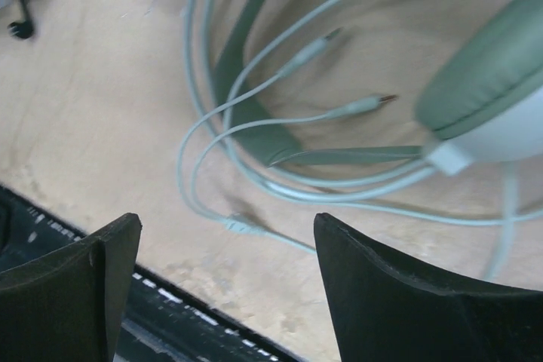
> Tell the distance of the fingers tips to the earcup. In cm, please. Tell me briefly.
Straight-line range from the fingertips to the earcup: 12.2 cm.
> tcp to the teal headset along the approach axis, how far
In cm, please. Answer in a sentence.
Looking down the gripper's axis, the fingertips are behind the teal headset by 2.7 cm.
